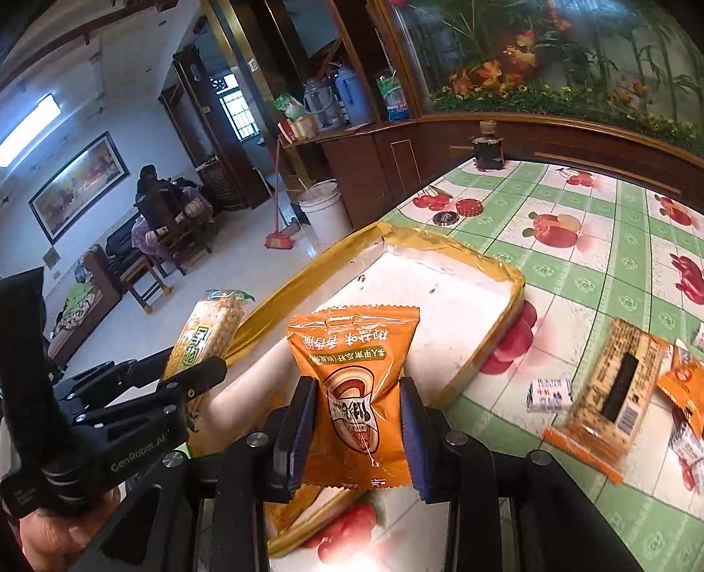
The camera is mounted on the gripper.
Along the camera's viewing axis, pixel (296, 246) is 221.7 cm out.
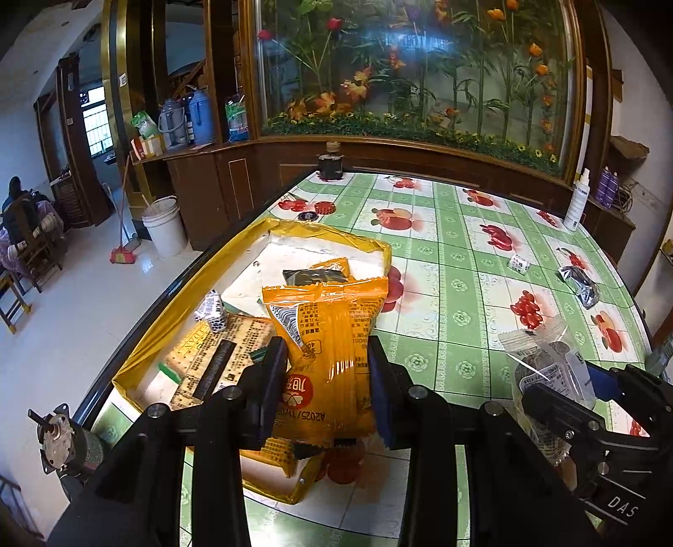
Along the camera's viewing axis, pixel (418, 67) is 88.3 cm out.
